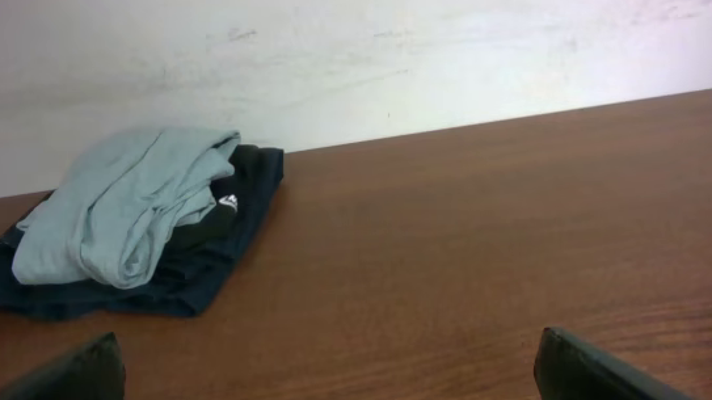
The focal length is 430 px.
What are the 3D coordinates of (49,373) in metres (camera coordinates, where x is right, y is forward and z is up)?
(-0.052, 0.069, -0.030)

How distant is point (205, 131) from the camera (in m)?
0.475

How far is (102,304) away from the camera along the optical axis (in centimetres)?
35.4

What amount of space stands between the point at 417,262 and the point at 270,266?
0.135 meters

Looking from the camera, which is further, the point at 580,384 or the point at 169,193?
the point at 169,193

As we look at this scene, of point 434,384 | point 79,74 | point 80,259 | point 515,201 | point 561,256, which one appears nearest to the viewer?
point 434,384

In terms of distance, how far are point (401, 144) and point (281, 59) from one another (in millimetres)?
201

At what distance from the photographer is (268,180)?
0.478m

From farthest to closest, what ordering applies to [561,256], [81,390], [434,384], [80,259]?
[561,256] > [80,259] > [434,384] > [81,390]

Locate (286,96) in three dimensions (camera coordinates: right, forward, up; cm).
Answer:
(-9.7, 58.5, 14.3)

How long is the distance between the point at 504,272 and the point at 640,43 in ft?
1.580

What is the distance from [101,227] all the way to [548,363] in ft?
1.174

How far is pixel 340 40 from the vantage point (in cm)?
56.1

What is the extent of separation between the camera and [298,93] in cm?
58.5

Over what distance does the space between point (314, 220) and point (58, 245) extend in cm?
23.5

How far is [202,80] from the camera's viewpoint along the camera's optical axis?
0.557m

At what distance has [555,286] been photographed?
1.128 ft

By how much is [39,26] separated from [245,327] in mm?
465

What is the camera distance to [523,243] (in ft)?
1.295

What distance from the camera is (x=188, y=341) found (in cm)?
32.3

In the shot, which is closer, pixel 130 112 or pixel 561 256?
pixel 561 256

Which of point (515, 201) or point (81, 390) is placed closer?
point (81, 390)

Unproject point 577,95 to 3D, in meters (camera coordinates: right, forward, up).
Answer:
(0.329, 0.651, 0.157)
